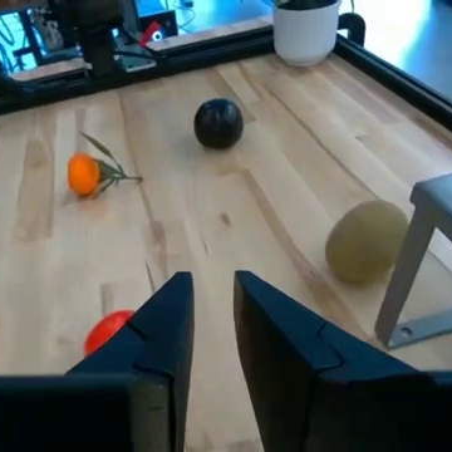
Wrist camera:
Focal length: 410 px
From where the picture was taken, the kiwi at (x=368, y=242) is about 30 cm away.
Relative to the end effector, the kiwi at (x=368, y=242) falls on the right.
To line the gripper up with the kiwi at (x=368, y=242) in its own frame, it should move 13 cm right and 6 cm down.
